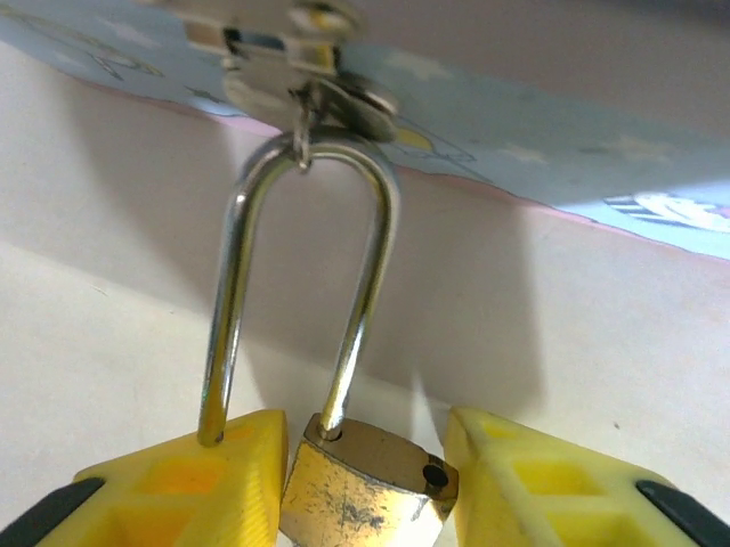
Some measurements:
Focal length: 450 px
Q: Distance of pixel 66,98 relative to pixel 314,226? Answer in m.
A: Approximately 0.073 m.
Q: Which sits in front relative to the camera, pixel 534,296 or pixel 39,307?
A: Pixel 534,296.
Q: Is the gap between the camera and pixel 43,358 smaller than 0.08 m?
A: No.
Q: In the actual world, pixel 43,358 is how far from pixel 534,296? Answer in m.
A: Approximately 0.120 m.
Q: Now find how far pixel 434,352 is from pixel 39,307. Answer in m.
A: Approximately 0.100 m.
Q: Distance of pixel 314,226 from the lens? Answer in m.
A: Approximately 0.100 m.
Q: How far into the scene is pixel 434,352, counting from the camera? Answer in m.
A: Approximately 0.095 m.
